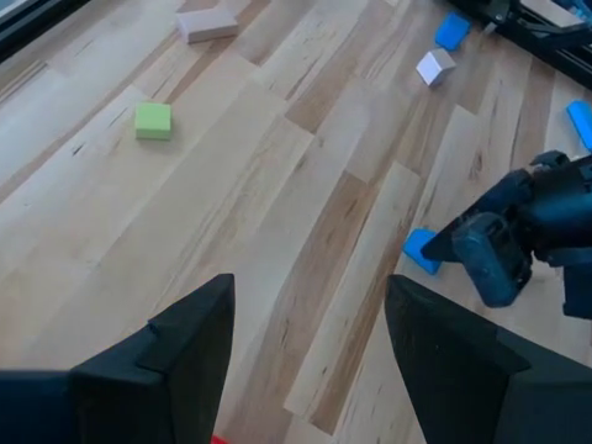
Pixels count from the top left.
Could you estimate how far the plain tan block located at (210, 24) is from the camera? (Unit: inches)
The depth is 17.5 in.

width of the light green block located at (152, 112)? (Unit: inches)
Close to 1.2 in.

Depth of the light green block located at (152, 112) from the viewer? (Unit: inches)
Roughly 14.3 in from the viewpoint.

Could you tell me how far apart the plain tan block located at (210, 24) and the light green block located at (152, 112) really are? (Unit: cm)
The distance is about 15.2 cm.

